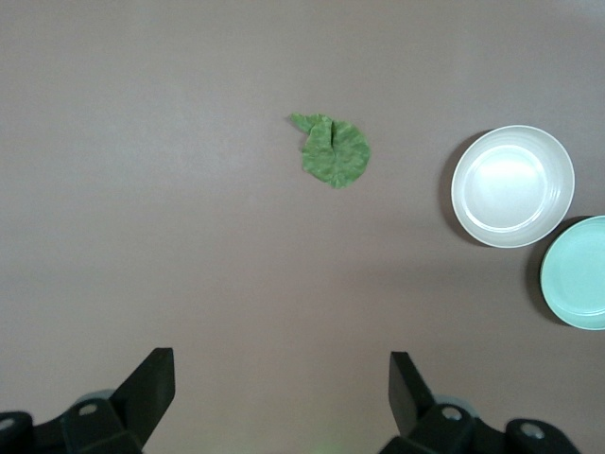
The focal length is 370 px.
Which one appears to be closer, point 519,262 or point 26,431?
point 26,431

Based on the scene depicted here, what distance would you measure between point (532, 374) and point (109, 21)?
3.112 feet

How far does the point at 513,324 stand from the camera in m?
0.650

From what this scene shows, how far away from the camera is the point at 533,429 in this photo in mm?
95

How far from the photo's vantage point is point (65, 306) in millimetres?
658

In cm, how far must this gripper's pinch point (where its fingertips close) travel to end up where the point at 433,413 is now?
7.6

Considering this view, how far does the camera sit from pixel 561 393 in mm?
668

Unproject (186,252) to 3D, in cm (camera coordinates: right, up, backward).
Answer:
(-20.8, -3.7, -64.0)

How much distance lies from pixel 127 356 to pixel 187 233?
261 millimetres

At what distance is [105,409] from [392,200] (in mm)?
564

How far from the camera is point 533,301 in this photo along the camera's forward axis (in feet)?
2.109

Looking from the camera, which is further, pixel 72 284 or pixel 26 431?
pixel 72 284

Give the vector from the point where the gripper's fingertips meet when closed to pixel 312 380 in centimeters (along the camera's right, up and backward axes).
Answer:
(2.3, -21.3, -50.8)

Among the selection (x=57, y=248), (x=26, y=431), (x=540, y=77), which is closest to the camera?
(x=26, y=431)

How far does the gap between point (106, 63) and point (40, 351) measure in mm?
529

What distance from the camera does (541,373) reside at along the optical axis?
2.174ft

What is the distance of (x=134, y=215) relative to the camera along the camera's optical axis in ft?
2.071

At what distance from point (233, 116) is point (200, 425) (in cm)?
56.8

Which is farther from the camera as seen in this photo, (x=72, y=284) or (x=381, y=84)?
(x=72, y=284)

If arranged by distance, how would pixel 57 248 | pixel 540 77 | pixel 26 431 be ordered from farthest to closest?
pixel 57 248
pixel 540 77
pixel 26 431

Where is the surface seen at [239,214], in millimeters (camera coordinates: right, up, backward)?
(-113, 29, -628)

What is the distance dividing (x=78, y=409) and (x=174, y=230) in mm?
558

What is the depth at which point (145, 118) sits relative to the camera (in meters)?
0.607

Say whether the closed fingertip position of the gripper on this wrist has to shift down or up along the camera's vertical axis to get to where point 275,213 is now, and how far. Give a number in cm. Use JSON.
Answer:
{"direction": "up", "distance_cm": 9.3}

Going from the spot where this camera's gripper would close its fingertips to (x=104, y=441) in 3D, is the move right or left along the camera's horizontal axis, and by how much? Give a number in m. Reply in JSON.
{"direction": "left", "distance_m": 0.037}

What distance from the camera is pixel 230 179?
2.033 feet

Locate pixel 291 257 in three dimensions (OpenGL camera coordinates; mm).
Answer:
(-24, -46, -638)
